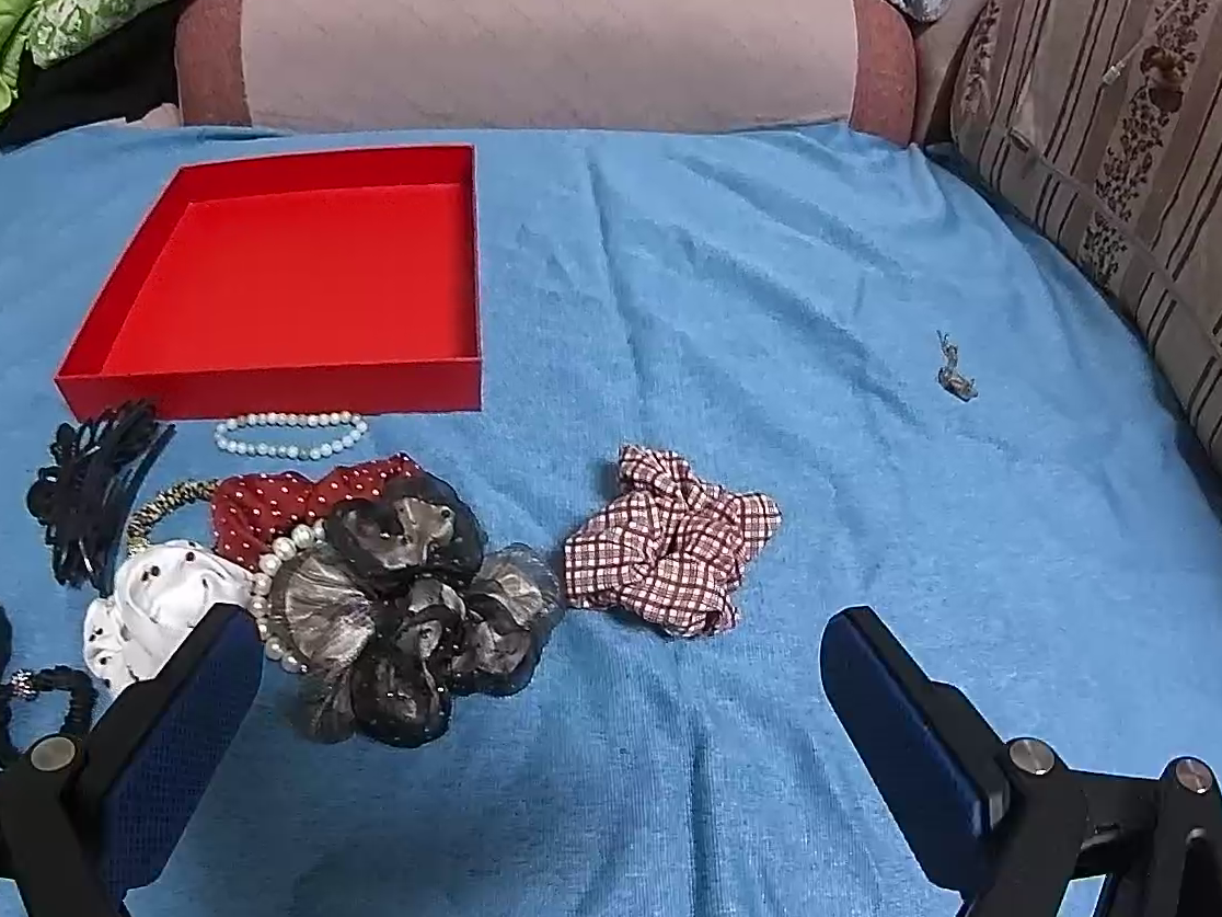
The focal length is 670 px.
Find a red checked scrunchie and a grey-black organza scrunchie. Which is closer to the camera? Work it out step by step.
Red checked scrunchie: pixel (671, 542), depth ≈ 25.9 cm
Grey-black organza scrunchie: pixel (403, 614), depth ≈ 21.5 cm
Comparison: 21.5 < 25.9
Answer: grey-black organza scrunchie
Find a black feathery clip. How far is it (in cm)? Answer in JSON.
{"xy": [102, 488], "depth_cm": 25.7}
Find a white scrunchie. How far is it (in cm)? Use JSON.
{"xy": [157, 608], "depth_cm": 18.9}
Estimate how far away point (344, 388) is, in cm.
31.9
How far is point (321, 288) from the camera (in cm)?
39.8
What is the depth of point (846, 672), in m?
0.092
